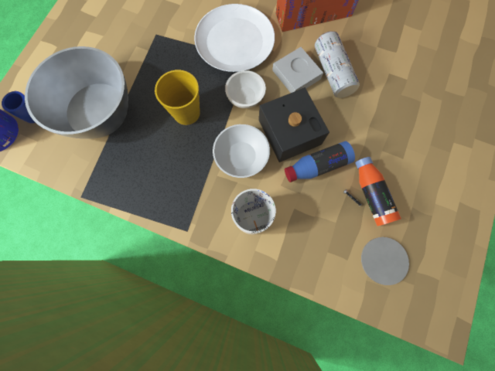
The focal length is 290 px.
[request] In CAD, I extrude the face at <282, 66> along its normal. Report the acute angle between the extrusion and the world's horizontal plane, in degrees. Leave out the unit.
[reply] 89
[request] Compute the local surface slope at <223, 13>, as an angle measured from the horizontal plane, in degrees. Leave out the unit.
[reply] 27
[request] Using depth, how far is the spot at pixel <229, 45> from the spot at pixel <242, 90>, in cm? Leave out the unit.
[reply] 12.1
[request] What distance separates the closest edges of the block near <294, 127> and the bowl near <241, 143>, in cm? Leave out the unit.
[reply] 0.9
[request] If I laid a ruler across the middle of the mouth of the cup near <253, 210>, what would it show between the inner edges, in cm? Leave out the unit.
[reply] 6.9
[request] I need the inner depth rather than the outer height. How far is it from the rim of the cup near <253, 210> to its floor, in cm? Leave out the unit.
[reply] 8.2
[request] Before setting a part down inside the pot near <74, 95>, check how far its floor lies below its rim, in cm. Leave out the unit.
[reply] 7.9
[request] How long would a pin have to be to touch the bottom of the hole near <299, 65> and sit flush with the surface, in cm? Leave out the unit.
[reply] 0.4
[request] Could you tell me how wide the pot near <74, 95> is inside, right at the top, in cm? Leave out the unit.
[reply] 17.6
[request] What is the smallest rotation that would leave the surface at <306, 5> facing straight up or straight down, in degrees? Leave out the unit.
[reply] 90
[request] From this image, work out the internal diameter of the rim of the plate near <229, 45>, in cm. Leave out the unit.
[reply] 17.6
